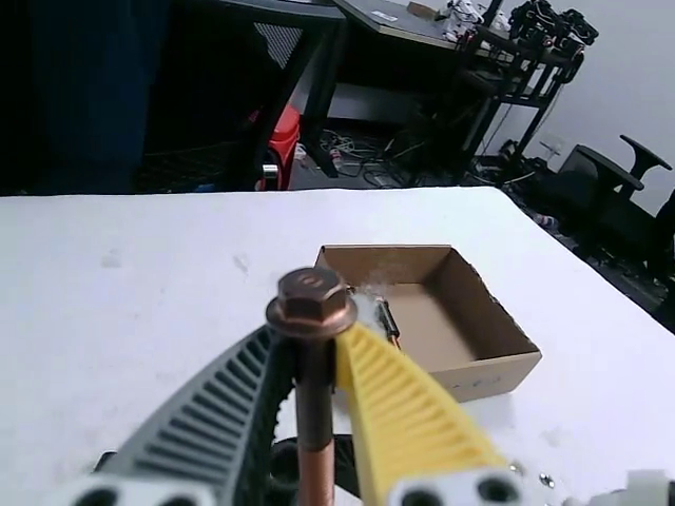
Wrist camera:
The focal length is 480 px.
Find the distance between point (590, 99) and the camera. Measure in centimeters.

about 230.9 cm

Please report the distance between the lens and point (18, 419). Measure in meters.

about 0.264 m

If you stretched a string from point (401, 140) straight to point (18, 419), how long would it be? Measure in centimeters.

about 219.1 cm

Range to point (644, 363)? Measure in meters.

about 0.490 m

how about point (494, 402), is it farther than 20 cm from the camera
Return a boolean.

true

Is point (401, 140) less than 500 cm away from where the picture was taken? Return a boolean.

true

